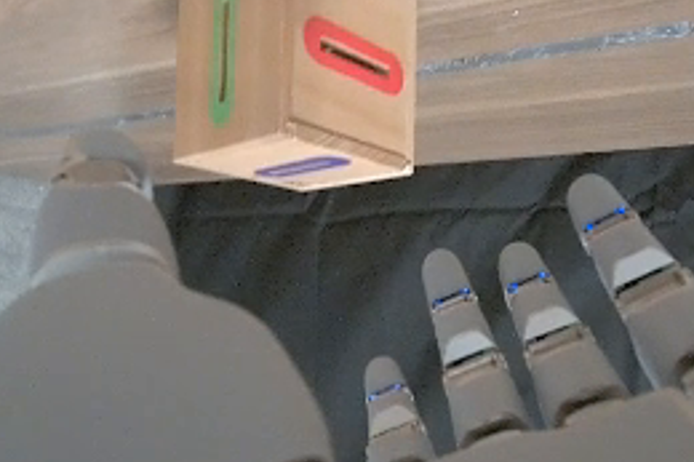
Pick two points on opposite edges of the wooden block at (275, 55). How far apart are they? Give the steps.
True size ≈ 12.1 cm
Endpoints: (176, 53), (414, 59)
Apparent size = √((414 − 176)² + (59 − 53)²) = 238 px
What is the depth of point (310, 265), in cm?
76.7
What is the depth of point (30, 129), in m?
0.60
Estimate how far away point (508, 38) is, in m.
0.36
